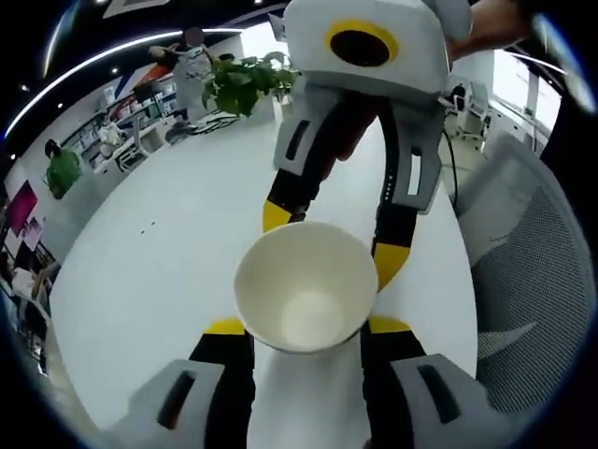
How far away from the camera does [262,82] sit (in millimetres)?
546

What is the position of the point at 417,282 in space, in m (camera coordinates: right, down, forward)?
(0.136, 0.069, 0.206)

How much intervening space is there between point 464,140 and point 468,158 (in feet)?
2.58

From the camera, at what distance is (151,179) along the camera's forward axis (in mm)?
533

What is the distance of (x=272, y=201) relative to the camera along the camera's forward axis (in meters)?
0.17

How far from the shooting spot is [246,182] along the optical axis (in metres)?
0.39

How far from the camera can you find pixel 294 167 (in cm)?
14.8

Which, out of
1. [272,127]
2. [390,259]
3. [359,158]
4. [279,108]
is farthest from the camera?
[279,108]

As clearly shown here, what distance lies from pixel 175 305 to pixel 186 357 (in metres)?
0.08

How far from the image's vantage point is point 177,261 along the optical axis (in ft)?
0.89

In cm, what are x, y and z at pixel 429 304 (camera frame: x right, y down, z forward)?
(14.5, 9.1, 18.5)

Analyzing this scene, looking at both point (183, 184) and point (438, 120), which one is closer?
point (438, 120)

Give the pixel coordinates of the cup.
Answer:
[304, 309]

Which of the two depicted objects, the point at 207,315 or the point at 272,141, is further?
the point at 272,141

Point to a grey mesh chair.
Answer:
(533,299)

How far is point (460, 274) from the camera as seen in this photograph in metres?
0.20

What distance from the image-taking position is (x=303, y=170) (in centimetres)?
14.6

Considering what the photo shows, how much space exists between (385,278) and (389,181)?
7.5 centimetres

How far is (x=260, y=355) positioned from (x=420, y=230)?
0.27 metres
